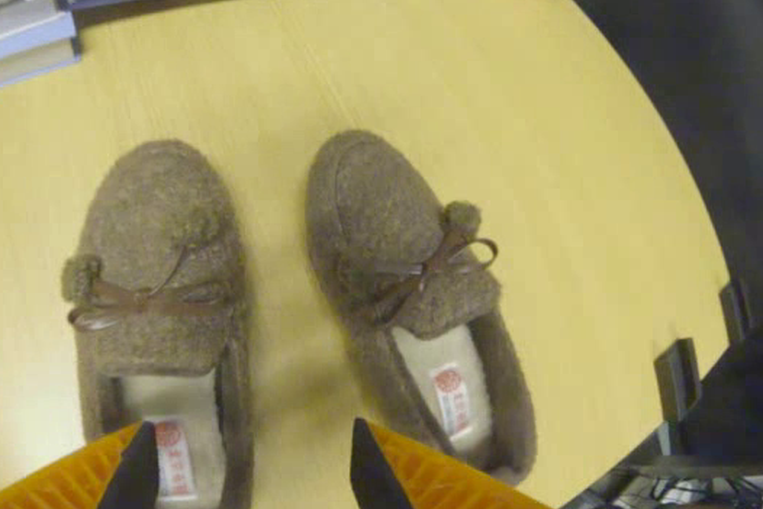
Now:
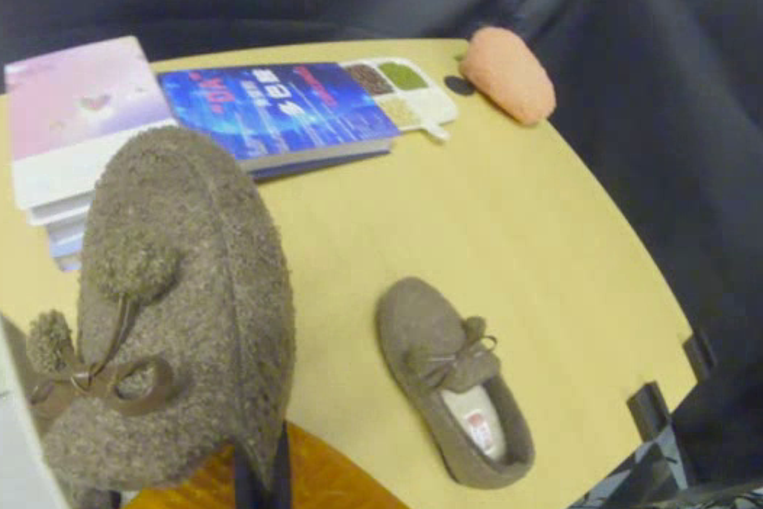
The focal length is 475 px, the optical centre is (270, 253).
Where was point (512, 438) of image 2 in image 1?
[502, 416]
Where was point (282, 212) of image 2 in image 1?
[183, 40]
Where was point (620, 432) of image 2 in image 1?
[639, 406]
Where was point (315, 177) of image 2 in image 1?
[240, 4]
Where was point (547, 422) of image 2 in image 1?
[553, 390]
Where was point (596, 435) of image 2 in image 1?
[611, 411]
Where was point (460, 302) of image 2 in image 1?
[438, 180]
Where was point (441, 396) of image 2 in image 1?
[393, 339]
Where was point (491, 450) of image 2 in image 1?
[463, 433]
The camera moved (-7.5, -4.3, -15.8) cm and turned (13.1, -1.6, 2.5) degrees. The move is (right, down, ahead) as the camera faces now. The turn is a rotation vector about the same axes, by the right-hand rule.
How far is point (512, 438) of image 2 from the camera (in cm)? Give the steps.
Same point in image 1: (502, 416)
Lens distortion: too large to triangulate
Depth by eye ≈ 32.5 cm
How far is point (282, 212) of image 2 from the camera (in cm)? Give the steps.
Same point in image 1: (183, 40)
Lens distortion: too large to triangulate
Depth by eye ≈ 50.2 cm
